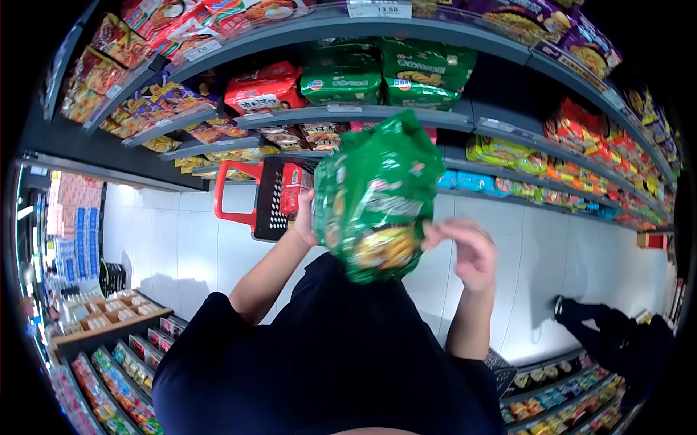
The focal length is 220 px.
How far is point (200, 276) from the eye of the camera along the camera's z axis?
1.679m

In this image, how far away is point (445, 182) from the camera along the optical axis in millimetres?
1211

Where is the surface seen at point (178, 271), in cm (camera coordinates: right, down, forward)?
(-173.7, 45.6, 171.1)

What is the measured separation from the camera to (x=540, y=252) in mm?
1378

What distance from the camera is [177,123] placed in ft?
2.034

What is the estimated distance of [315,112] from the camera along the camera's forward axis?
627mm

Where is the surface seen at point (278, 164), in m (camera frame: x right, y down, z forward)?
(-0.357, -0.301, 1.029)

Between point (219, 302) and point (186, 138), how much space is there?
3.853ft

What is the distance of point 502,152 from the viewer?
2.309 ft

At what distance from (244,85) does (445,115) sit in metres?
0.614

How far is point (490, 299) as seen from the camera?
276mm

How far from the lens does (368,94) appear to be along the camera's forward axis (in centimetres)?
48.7

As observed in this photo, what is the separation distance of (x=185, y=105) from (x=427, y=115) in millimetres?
752

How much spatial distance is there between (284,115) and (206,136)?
454mm

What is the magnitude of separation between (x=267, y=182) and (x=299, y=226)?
2.178ft

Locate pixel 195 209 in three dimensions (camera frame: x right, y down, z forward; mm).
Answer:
(-1424, -153, 1677)

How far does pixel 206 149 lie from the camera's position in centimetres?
90.8
